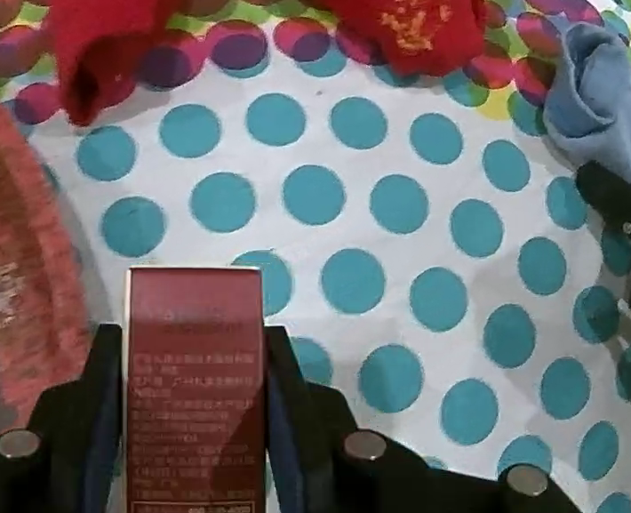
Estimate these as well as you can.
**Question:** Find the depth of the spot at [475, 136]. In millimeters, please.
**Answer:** About 227 millimeters.

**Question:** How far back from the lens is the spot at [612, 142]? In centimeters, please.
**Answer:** Roughly 20.4 centimeters.

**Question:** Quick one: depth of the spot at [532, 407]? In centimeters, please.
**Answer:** Its depth is about 19.7 centimeters.

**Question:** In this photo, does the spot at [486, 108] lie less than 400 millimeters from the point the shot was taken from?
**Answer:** Yes.

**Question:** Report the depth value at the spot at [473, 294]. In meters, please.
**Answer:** It's 0.206 meters away.

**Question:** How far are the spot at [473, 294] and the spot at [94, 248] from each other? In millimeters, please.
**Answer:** Somewhere around 144 millimeters.

